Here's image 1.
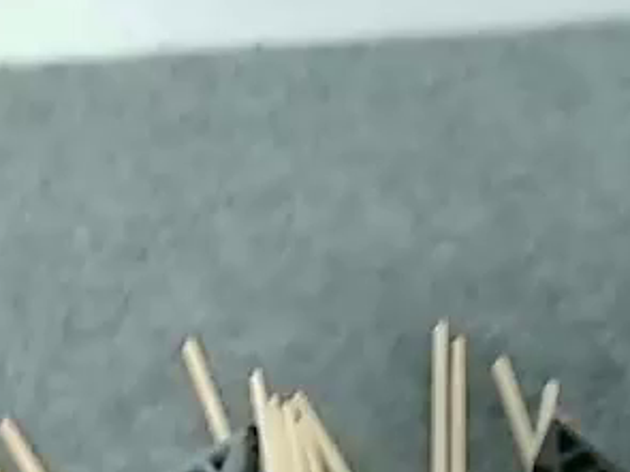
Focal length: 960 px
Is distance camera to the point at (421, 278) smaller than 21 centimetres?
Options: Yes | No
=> No
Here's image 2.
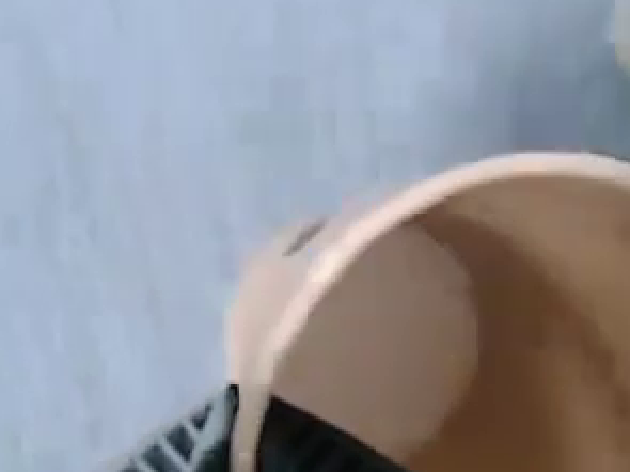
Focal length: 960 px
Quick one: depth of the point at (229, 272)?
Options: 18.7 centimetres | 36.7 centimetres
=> 36.7 centimetres
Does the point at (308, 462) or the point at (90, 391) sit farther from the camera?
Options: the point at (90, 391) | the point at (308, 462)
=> the point at (90, 391)
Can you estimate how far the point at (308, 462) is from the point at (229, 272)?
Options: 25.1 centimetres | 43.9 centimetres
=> 25.1 centimetres
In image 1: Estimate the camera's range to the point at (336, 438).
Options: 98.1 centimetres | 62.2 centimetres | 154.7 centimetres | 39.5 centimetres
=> 39.5 centimetres
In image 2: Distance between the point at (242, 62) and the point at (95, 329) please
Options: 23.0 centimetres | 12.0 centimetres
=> 12.0 centimetres
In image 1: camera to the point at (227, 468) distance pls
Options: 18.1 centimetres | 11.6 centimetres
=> 11.6 centimetres
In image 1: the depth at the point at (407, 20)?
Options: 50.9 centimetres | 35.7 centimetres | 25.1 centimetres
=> 50.9 centimetres
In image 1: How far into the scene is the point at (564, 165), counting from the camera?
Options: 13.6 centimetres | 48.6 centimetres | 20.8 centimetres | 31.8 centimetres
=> 48.6 centimetres
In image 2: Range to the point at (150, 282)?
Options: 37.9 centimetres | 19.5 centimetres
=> 37.9 centimetres
